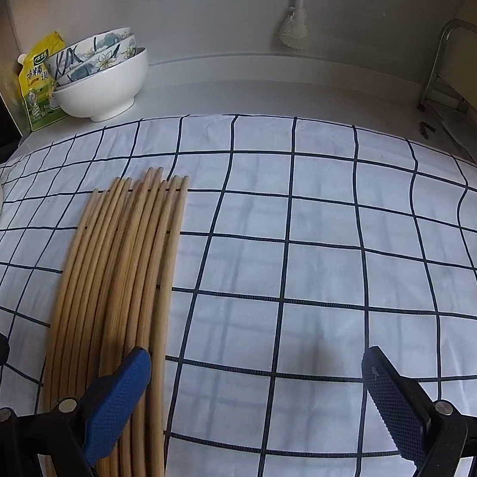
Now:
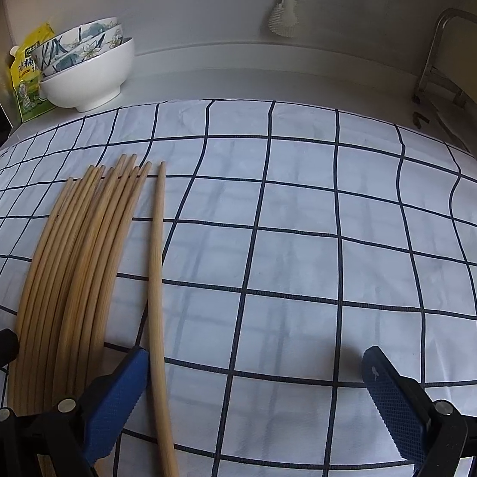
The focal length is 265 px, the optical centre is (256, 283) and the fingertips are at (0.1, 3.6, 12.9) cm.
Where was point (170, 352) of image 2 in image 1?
[215, 358]
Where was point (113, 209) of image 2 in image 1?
[146, 221]
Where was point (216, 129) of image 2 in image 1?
[241, 144]
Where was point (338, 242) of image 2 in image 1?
[362, 253]
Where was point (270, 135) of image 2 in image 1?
[293, 151]
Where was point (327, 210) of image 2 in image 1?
[348, 223]
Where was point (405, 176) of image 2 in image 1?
[417, 189]
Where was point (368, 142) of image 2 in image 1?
[384, 158]
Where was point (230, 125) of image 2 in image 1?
[254, 140]
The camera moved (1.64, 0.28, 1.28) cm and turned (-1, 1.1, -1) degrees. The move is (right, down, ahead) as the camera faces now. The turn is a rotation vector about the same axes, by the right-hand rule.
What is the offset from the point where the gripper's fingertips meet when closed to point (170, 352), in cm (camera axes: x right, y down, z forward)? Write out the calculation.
In image 1: (215, 358)
Lens distortion: too large to triangulate
Depth by eye ~ 11.6 cm
Right of the camera ~ -4.0 cm
Down from the camera ~ 3.2 cm
Offset = (right, down, depth) - fingertips = (-4.0, 3.2, 11.6) - (0.1, 3.6, 12.9) = (-4.1, -0.4, -1.3) cm
Between the fingers? maybe
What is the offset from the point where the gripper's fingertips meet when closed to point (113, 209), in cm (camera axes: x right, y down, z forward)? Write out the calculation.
In image 1: (146, 221)
Lens distortion: too large to triangulate
Depth by eye ~ 14.8 cm
Right of the camera ~ -9.2 cm
Down from the camera ~ -4.8 cm
Offset = (right, down, depth) - fingertips = (-9.2, -4.8, 14.8) - (0.1, 3.6, 12.9) = (-9.3, -8.4, 1.9) cm
Between the fingers? no
